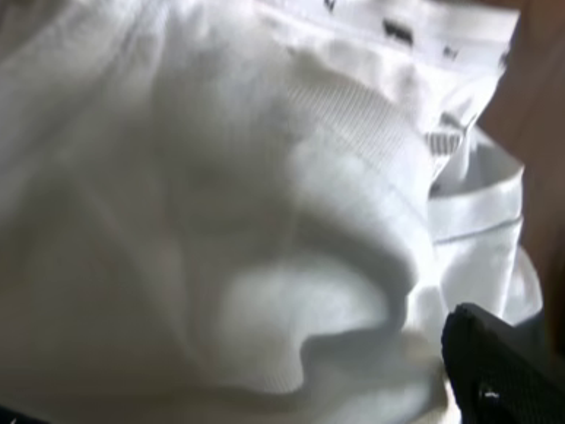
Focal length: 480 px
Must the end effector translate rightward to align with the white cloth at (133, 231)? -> No
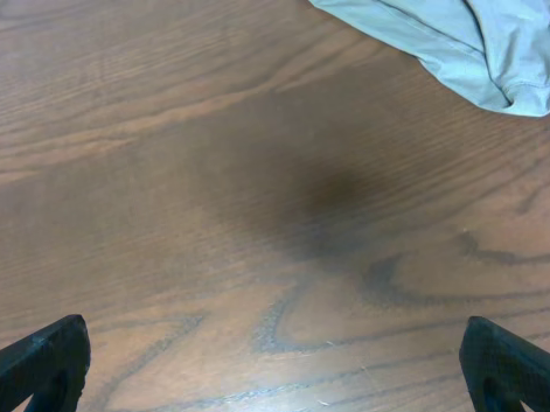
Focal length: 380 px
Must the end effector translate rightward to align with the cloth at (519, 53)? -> Yes
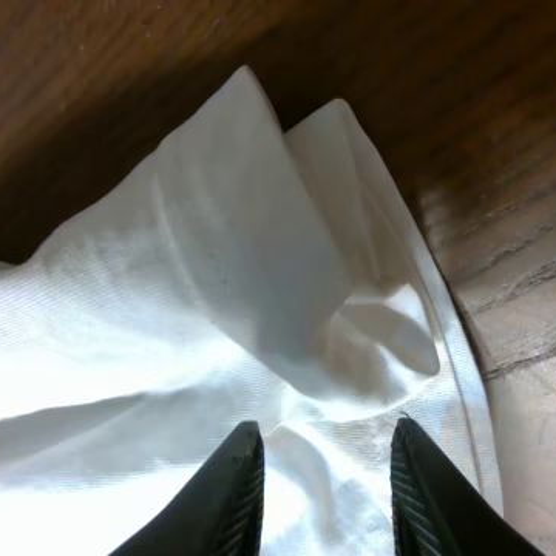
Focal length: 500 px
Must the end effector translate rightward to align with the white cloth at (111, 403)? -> No
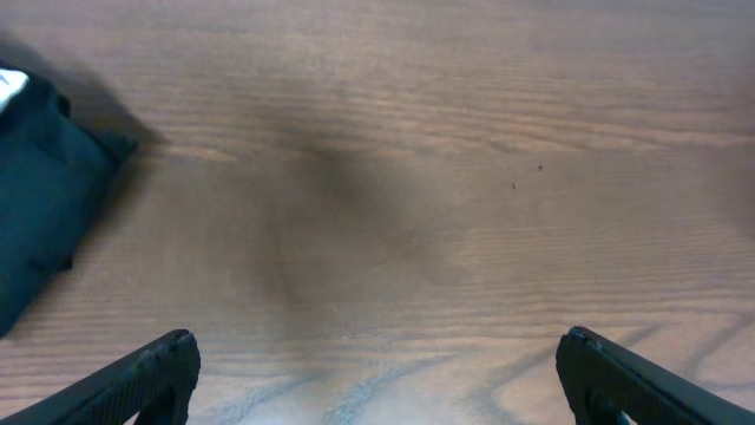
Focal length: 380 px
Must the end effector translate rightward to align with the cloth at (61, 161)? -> No
